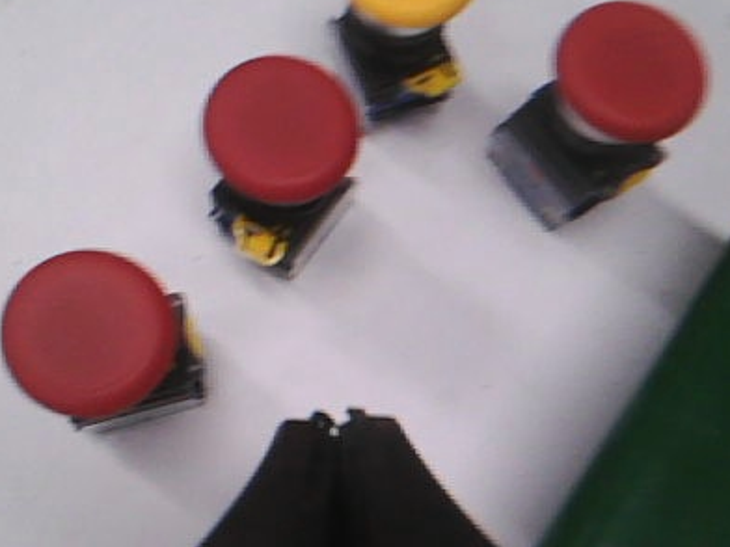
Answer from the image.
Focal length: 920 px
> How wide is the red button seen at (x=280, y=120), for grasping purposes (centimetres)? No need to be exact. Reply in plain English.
Approximately 4 centimetres.
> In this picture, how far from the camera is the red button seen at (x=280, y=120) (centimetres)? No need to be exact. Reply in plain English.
Close to 22 centimetres.
